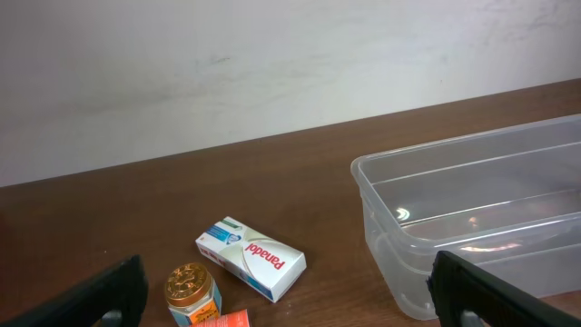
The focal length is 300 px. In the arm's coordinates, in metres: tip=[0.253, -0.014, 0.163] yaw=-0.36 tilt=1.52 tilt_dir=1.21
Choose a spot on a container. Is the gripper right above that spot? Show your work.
Container: pixel (192, 293)
Where the gripper would land: below the image
Error right in the image ≈ -0.097 m
Error up in the image ≈ 0.092 m
Image right, in the arm's axes = (cos(yaw), sin(yaw)) = (cos(-0.36), sin(-0.36)) = (0.936, -0.352)
Image up, in the arm's axes = (-sin(yaw), cos(yaw)) = (0.352, 0.936)
Move = error right × image right + error up × image up = -0.097 × (0.936, -0.352) + 0.092 × (0.352, 0.936) = (-0.058, 0.120) m
Target = tip + move = (0.253, -0.014) + (-0.058, 0.120) = (0.195, 0.106) m
Distance to move = √((-0.058)² + 0.120²) = 0.133 m
Lined up (within 0.02 m)? 0.133 ≥ 0.02, so no
